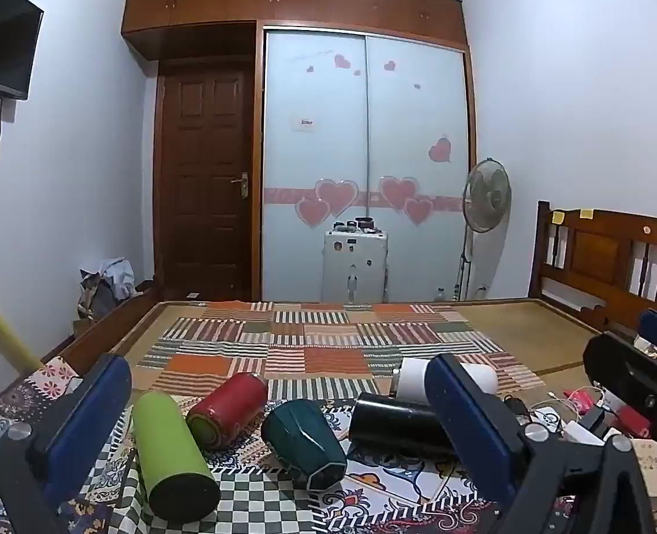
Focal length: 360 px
The distance from the camera to pixel 22,284 comes out to 1.13 meters.
In the real scene, pixel 326,153 and pixel 559,309 are separated by 1.69 meters, point to point.
As the crow flies, pixel 534,73 to pixel 22,284 is 2.84 meters.
The picture puts pixel 559,309 at a depth of 1.51 meters.
Of the pair pixel 103,298 and pixel 440,399, the one farther out is pixel 103,298.
